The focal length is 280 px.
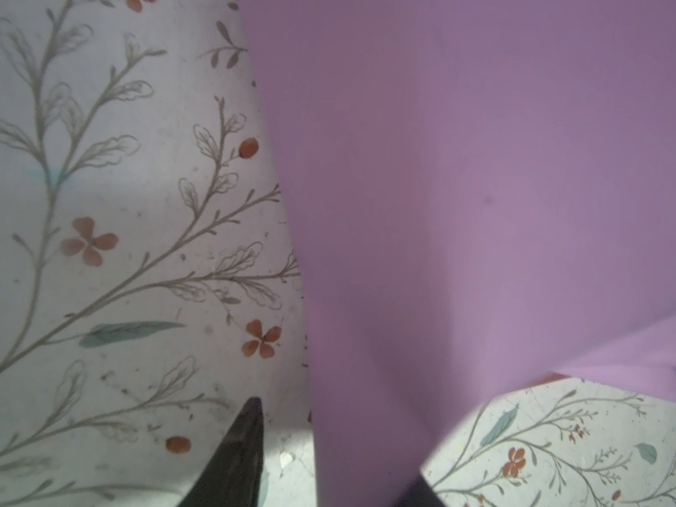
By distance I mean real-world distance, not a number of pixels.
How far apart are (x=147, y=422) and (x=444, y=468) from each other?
12.8cm

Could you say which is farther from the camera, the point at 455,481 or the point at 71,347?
the point at 455,481

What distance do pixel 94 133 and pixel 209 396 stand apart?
0.09 m

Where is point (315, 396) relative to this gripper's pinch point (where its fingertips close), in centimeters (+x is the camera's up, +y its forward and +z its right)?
(-0.1, 1.2, -0.2)

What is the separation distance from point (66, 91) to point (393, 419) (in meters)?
0.15

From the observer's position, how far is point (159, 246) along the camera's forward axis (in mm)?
89

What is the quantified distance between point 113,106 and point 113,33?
0.02m

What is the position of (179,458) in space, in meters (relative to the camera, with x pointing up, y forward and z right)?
(-0.064, 0.092, -0.053)

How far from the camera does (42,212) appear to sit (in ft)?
0.25

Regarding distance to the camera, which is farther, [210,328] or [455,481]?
[455,481]

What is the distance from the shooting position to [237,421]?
8.2cm

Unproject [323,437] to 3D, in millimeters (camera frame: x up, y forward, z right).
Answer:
(-65, 107, -6)

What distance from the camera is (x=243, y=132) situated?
0.10 meters

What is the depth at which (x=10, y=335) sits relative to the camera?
2.96 inches

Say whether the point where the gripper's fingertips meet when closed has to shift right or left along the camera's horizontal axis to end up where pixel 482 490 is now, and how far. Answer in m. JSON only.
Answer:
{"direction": "right", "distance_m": 0.078}

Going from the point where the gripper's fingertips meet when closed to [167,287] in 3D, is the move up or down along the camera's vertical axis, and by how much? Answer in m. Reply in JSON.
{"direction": "up", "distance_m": 0.039}

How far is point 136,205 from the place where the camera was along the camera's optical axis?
86 millimetres

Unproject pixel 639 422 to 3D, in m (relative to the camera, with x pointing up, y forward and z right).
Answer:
(-0.094, 0.185, 0.179)

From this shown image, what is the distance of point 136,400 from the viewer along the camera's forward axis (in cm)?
8.7

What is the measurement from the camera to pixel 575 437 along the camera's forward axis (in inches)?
6.67

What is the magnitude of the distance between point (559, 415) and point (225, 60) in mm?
225

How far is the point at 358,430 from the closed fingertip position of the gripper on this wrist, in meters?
0.02

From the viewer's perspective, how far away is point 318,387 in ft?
0.35

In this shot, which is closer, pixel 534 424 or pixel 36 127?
pixel 36 127

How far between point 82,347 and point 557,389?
0.695ft
